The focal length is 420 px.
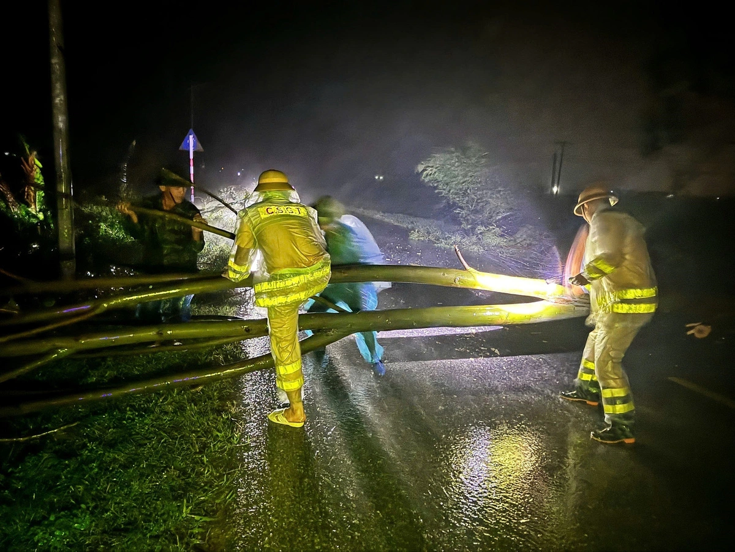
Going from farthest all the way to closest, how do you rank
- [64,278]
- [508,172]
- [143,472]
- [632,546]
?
[508,172], [64,278], [143,472], [632,546]

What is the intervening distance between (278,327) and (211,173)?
23.9 m

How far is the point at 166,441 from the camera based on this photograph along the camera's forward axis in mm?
3189

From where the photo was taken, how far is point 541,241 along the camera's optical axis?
14430 mm

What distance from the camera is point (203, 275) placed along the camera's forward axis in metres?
3.59

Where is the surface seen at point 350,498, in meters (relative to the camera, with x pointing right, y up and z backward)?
(-0.11, -1.43, -2.69)

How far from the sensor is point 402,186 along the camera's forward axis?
1153 inches

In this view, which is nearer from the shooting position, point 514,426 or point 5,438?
point 5,438

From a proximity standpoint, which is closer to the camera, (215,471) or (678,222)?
(215,471)

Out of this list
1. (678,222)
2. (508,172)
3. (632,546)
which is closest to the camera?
(632,546)

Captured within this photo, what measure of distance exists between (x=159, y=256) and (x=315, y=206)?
2.03 m

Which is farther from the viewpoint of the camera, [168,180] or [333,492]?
[168,180]

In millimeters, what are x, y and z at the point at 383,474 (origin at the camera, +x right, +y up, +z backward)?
(110, -1389, -2932)

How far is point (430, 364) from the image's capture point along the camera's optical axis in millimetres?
4910

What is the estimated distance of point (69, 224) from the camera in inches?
167

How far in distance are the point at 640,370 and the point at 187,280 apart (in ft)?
16.3

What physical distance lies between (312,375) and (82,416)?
2.08 metres

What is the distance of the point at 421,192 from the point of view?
26.3m

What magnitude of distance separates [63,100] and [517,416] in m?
5.18

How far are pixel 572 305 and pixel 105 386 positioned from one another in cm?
431

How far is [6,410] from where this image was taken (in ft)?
10.5

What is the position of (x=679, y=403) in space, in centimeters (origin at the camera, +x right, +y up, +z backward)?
(300, -122, -402)

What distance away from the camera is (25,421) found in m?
3.49
